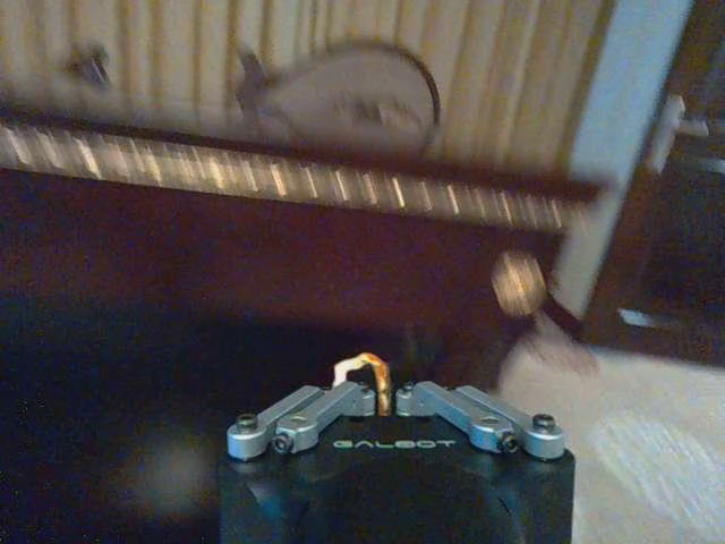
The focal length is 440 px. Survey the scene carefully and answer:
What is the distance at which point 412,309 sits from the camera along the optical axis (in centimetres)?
38.2

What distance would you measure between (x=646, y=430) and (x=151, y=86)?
2.52 meters

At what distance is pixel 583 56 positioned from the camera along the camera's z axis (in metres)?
2.33

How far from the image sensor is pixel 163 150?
1.022 ft

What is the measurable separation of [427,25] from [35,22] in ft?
6.08

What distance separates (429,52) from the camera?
2255 mm

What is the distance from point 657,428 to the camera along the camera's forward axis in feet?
4.62

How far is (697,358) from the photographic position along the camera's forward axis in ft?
6.00

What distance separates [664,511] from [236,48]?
2392 millimetres

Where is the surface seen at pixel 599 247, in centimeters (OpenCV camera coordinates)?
(99.1, -11.2, 180.6)

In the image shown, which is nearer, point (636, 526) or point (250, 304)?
point (250, 304)

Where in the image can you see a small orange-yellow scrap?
[383, 380]

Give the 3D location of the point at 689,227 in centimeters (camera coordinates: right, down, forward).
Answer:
(125.6, -18.1, 166.7)

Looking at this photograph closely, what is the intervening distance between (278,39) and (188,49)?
1.428 ft

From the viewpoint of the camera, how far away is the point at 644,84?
65.62 inches

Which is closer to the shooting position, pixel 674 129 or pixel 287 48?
pixel 674 129

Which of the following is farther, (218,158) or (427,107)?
(427,107)

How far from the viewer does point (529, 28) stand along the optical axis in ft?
7.32
